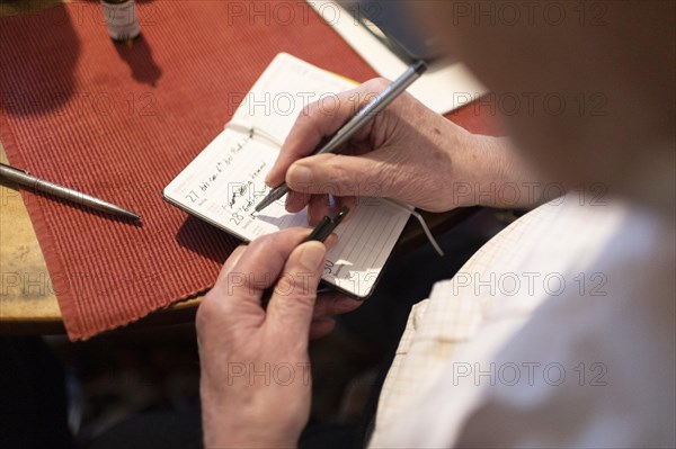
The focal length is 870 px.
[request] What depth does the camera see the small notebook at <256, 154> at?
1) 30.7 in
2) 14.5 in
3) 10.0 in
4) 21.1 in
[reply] 4)
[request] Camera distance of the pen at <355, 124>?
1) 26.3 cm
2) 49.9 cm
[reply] 2)
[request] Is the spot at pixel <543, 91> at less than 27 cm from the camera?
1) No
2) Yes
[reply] 1)
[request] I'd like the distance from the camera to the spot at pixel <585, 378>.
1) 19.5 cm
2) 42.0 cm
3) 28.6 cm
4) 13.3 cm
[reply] 2)
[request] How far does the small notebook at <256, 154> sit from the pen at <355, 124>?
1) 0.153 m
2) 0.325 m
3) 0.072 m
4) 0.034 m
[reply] 3)
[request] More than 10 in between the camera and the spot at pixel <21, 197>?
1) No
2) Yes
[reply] 2)
